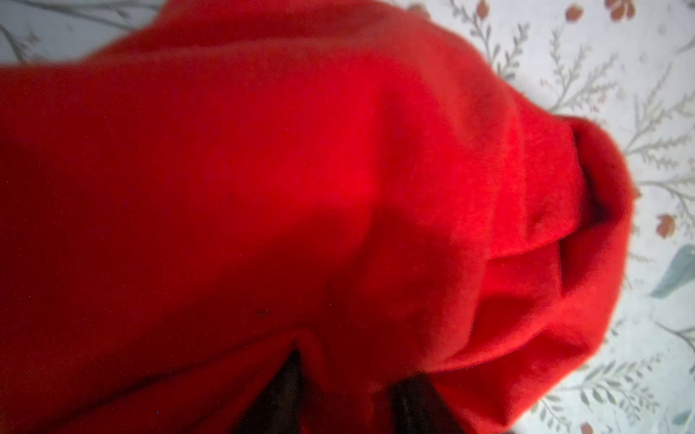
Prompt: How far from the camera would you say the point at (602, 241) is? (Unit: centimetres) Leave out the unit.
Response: 9.5

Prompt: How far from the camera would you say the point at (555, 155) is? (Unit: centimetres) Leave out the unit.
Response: 9.6

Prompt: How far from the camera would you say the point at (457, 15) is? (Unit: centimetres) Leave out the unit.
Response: 10.0

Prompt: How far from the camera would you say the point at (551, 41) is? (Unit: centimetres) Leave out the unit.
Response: 10.5

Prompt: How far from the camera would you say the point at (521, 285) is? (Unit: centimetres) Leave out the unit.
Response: 9.0

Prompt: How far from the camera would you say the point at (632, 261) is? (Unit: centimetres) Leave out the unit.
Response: 11.9

